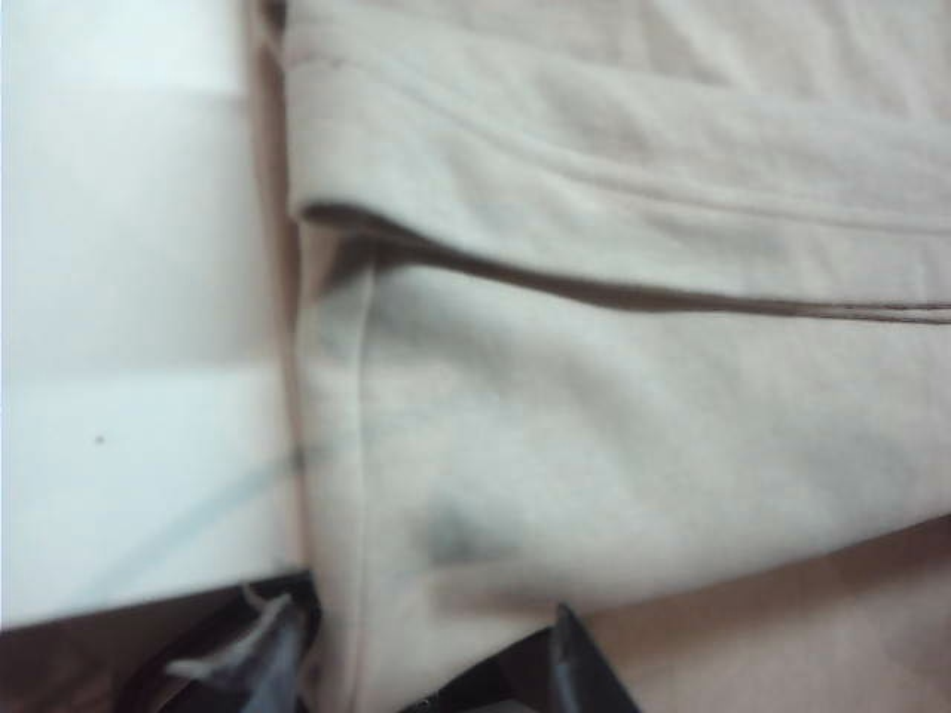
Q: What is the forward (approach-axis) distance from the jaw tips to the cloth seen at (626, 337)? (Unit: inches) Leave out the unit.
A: 2.6
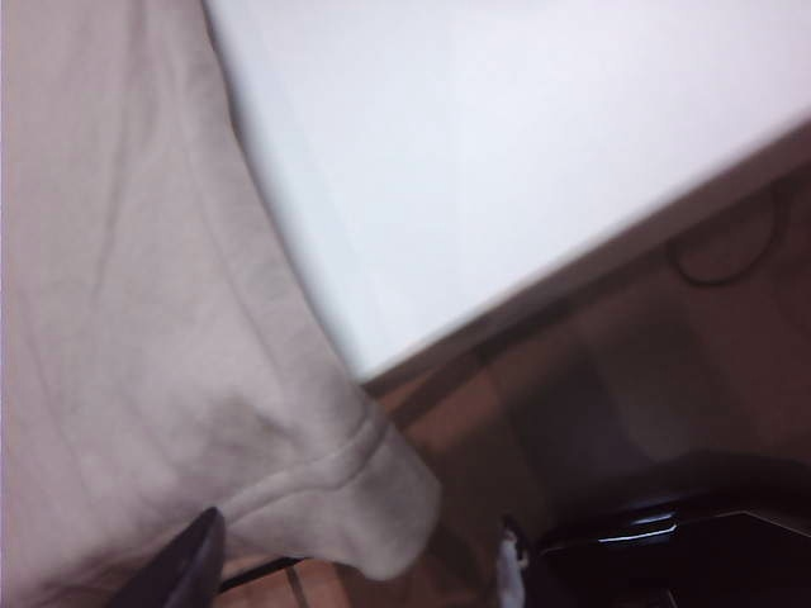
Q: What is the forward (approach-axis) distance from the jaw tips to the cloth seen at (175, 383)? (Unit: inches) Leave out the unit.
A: 2.0
